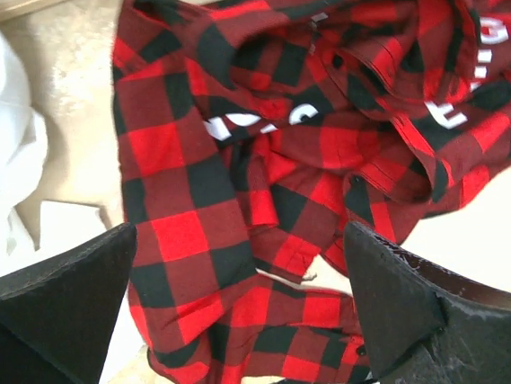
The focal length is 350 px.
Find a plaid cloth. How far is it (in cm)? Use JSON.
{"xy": [365, 91], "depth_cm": 30.9}
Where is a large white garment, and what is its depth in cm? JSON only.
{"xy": [5, 129], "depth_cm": 28.7}
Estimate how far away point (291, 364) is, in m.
0.367
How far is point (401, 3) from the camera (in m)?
0.295
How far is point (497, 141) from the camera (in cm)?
30.3
